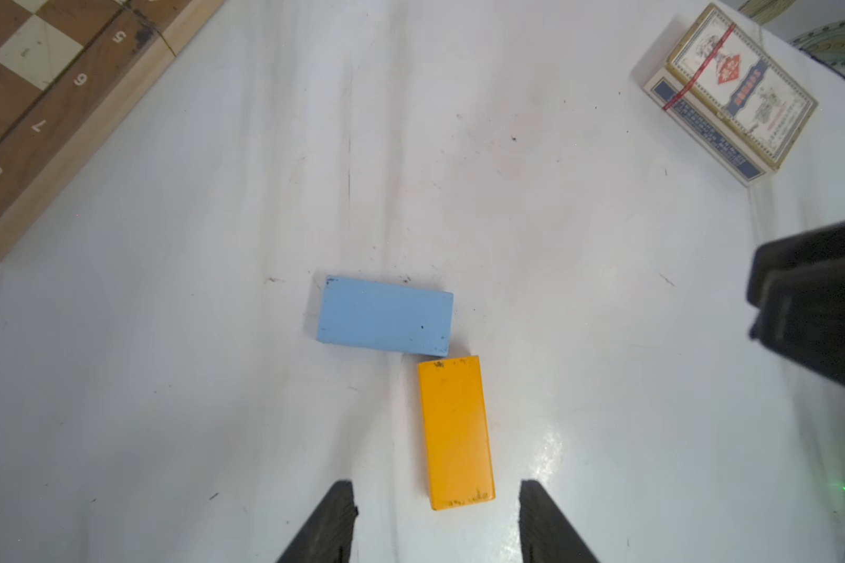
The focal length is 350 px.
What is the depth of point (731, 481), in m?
0.192
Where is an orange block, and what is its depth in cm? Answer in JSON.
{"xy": [455, 433], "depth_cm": 15.8}
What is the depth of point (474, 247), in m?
0.189
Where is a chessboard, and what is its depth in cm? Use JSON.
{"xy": [19, 105], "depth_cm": 15.1}
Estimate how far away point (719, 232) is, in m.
0.214
